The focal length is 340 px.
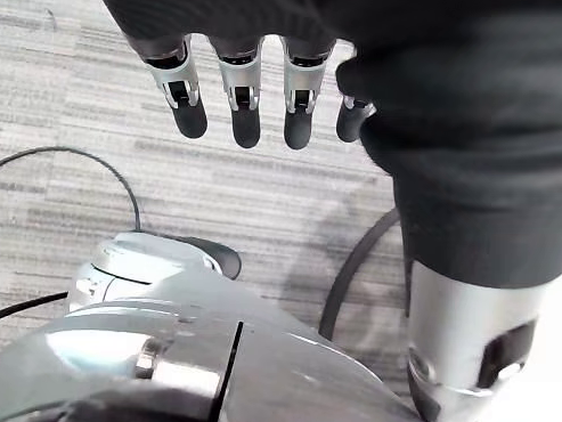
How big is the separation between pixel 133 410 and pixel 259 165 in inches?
21.13

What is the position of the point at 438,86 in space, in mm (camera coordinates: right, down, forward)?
(22, -18, 50)

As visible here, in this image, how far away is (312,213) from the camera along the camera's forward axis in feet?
1.93

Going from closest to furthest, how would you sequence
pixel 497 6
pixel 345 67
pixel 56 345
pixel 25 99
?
pixel 497 6
pixel 345 67
pixel 56 345
pixel 25 99

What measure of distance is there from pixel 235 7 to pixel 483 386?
0.10m

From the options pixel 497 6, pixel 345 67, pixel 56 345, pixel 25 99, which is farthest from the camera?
pixel 25 99

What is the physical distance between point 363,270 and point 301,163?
0.21 m

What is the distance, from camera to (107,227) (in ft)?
1.78

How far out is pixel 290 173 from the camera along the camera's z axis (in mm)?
597

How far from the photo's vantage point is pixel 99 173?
55.6 centimetres

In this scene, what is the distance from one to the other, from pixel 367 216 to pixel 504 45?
57.1cm

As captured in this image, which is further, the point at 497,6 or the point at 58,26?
the point at 58,26

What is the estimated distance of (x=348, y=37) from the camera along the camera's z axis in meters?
0.06

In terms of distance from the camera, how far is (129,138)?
22.50 inches

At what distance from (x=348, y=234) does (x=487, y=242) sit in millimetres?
538

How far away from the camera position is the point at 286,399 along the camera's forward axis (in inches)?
3.07

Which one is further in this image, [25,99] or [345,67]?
[25,99]

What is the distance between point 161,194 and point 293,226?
0.22 meters

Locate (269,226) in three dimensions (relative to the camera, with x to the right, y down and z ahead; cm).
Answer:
(-1.9, 2.6, 57.6)

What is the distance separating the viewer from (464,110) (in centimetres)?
5.0

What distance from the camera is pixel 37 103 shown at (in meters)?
0.56

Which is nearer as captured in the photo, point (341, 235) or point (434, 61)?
point (434, 61)

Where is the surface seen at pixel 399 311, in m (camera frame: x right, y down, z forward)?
(0.201, 0.171, 0.576)
